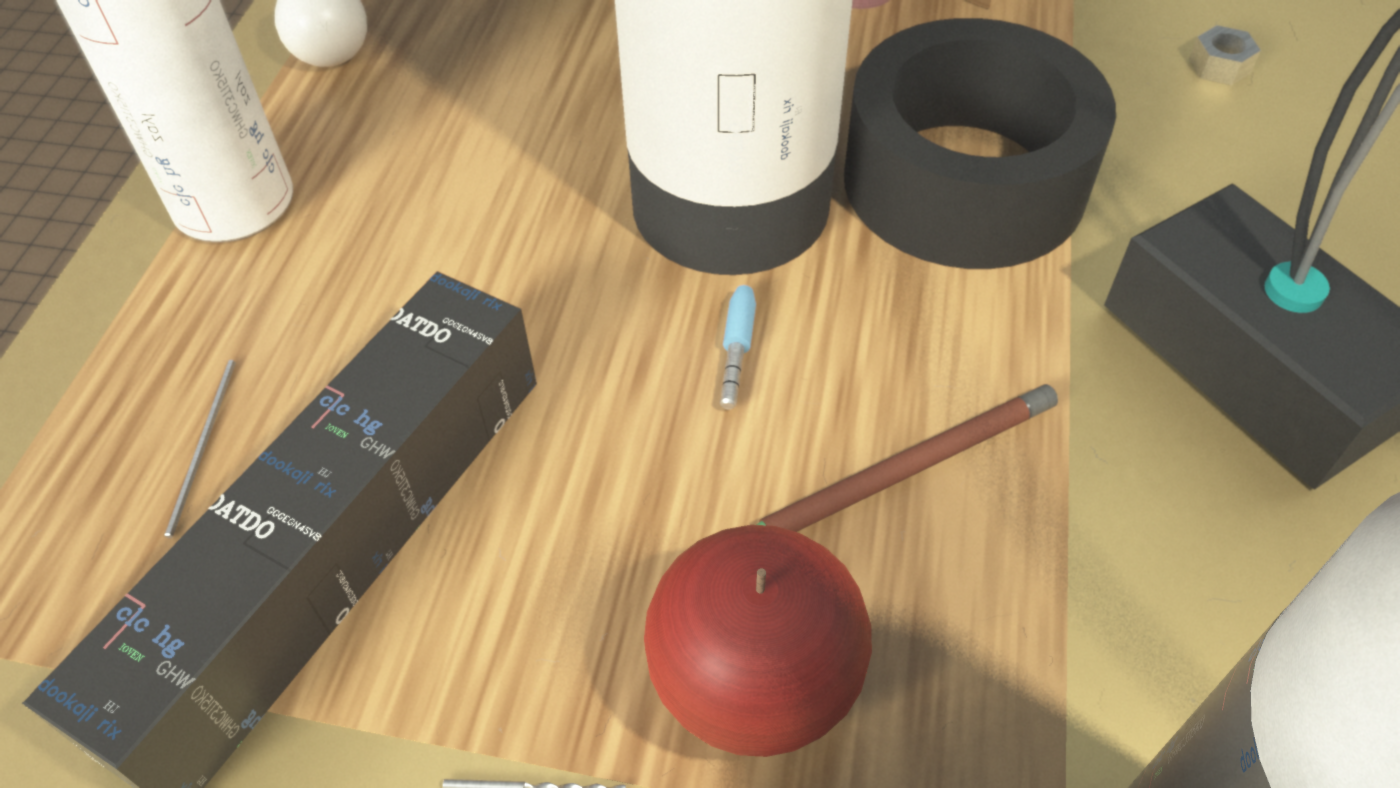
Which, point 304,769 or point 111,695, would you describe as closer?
point 111,695

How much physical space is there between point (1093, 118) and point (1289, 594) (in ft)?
0.659

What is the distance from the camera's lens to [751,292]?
46.6 cm

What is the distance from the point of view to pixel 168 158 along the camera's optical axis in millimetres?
456

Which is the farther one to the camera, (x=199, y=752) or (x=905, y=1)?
(x=905, y=1)

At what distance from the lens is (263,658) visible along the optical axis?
0.356 meters

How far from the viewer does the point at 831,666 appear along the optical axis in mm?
321

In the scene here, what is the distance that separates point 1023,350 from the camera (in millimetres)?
456

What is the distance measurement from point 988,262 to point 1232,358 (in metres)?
0.105

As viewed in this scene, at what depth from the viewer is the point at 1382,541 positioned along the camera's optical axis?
18.5 centimetres

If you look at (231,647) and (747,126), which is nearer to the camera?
(231,647)

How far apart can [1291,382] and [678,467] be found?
0.718 feet

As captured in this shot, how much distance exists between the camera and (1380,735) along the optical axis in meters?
0.172

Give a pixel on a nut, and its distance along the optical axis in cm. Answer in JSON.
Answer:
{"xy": [1224, 55], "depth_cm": 54.6}

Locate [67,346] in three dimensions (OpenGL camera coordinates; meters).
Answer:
(-0.257, 0.019, -0.465)

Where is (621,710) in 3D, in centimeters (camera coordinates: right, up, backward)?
(-2.5, -10.2, -36.9)

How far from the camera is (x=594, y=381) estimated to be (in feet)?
1.476

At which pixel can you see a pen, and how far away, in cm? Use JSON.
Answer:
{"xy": [913, 460], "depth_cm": 41.5}

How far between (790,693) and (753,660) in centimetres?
1.4
